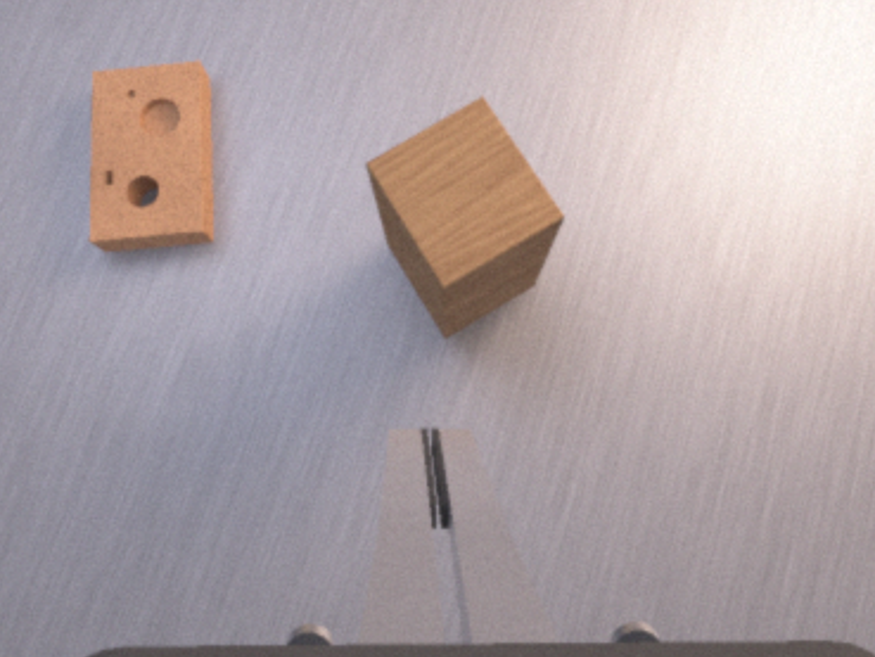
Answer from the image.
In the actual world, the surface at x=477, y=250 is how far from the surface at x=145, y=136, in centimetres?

Approximately 25.8 centimeters

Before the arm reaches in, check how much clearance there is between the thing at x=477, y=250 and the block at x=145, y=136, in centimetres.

Approximately 11.1 centimeters

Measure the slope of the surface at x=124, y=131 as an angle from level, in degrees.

Approximately 0°

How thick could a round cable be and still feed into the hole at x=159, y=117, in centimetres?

Approximately 2.6 centimeters

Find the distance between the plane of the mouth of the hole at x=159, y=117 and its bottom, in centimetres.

Approximately 0.7 centimeters

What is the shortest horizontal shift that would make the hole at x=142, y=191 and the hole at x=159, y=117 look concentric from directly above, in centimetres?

Approximately 4.9 centimeters

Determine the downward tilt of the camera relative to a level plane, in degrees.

Approximately 80°

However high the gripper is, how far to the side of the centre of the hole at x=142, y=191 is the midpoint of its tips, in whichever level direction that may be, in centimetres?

Approximately 24.5 centimeters

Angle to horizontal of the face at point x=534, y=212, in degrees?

Approximately 0°

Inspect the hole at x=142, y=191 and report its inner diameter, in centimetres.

Approximately 2.1 centimeters

